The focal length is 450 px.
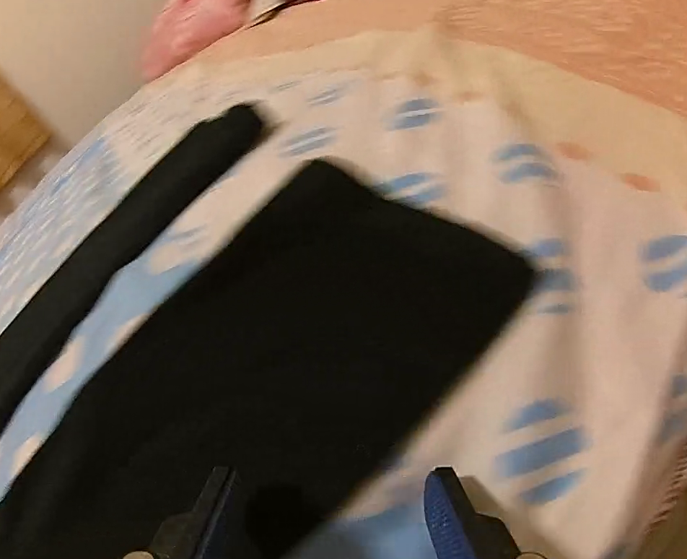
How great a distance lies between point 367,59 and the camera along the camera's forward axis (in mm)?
286

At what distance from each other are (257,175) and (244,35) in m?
0.624

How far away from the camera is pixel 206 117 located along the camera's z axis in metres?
0.395

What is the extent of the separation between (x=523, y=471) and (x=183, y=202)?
220mm

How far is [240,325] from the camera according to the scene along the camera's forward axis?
158 millimetres

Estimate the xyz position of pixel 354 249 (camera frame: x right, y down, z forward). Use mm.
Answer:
(4, -11, 163)

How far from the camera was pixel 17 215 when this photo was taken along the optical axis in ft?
3.100

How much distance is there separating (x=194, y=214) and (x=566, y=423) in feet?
0.664

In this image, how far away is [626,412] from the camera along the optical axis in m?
0.107

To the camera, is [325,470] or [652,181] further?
[652,181]

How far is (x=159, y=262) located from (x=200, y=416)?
103mm

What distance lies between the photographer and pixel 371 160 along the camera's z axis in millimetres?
206

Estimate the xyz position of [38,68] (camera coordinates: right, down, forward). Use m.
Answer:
(-1.437, -1.113, 1.613)

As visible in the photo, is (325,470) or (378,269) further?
(378,269)

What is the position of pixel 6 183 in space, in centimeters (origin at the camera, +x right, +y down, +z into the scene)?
(-163.0, -56.2, 169.9)

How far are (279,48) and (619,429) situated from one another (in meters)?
0.537

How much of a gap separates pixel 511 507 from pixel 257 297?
0.112 metres

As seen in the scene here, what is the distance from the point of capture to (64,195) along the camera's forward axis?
1.853ft

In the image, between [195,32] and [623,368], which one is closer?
[623,368]

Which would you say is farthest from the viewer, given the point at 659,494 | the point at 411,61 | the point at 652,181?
the point at 411,61

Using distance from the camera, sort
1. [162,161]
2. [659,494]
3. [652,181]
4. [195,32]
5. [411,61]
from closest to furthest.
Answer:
[659,494] < [652,181] < [411,61] < [162,161] < [195,32]

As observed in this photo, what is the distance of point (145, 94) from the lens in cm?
91.5

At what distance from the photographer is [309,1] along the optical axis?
664 mm
